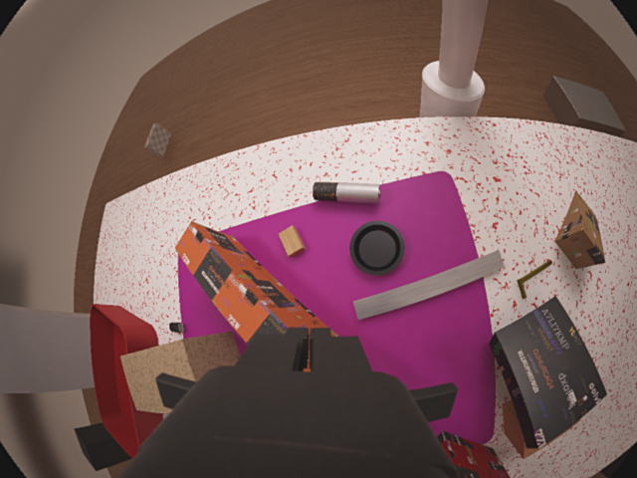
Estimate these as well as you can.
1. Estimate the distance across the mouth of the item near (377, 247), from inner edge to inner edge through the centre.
approximately 4.7 cm
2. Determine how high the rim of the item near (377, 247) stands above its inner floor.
approximately 0.7 cm
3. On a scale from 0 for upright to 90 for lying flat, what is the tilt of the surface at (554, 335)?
approximately 55 deg
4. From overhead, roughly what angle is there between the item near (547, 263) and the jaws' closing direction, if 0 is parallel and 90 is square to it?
approximately 19 deg
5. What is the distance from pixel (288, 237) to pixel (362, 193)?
approximately 9.2 cm
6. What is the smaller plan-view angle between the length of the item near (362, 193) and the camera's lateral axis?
approximately 10 deg
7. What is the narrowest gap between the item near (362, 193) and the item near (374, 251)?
approximately 1.8 cm
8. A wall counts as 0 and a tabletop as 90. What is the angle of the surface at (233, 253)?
approximately 0 deg
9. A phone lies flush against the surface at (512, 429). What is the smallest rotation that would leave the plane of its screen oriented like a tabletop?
approximately 90 deg
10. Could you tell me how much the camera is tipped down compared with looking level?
approximately 69 deg
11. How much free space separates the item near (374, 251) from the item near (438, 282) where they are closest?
approximately 1.6 cm
